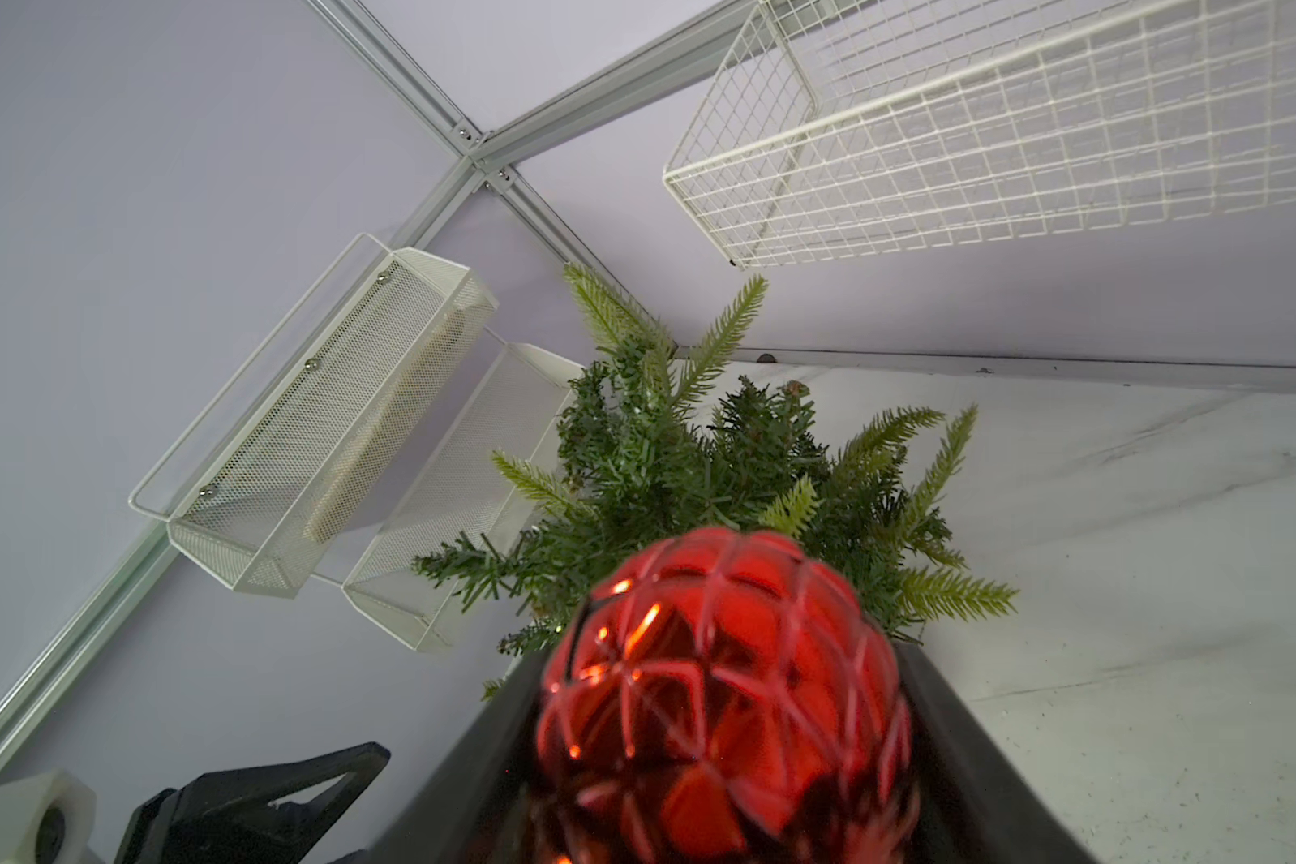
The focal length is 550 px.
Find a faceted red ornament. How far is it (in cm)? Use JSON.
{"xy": [723, 724], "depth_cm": 6.5}
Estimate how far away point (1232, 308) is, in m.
0.413
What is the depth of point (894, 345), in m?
0.650
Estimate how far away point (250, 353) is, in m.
0.560
